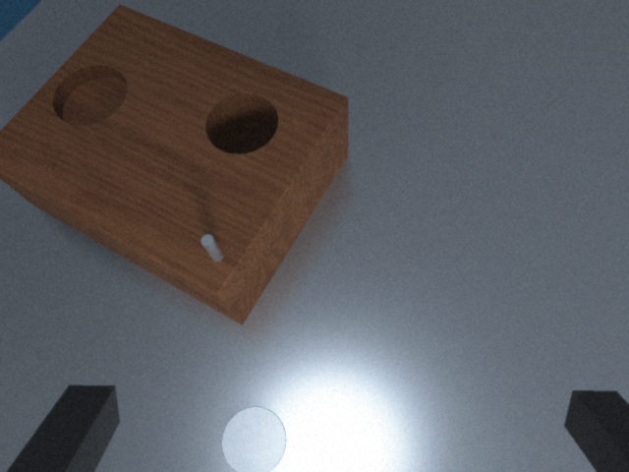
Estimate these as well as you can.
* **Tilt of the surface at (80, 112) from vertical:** 90 degrees
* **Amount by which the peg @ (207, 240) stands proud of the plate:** 1.5 centimeters
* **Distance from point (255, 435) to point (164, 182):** 10.5 centimeters
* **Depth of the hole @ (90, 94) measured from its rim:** 0.8 centimeters
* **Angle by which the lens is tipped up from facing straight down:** 24 degrees
